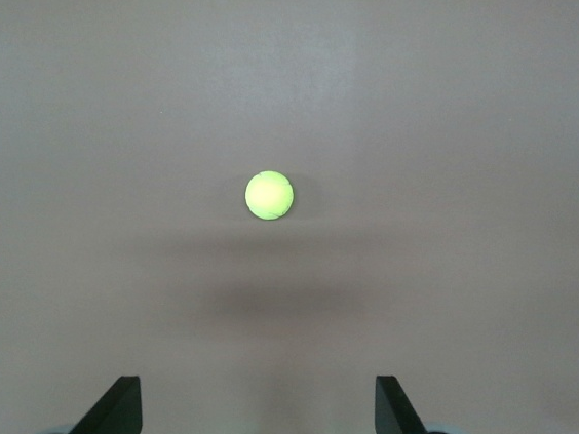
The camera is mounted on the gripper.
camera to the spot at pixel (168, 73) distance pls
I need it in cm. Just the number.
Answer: 54.8
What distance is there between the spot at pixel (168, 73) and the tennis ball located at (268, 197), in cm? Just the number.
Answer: 22.0
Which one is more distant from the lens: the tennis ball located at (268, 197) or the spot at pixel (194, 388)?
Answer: spot at pixel (194, 388)
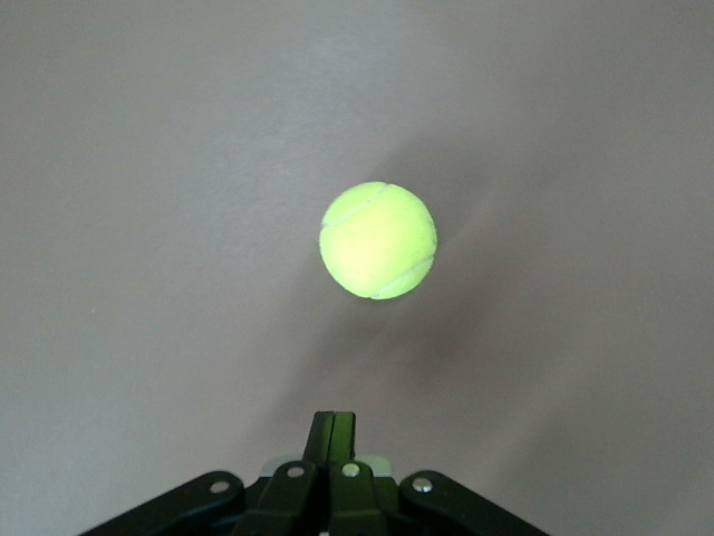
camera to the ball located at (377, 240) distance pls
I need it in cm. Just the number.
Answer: 22.5
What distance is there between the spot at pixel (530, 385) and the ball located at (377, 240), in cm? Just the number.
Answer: 15.2
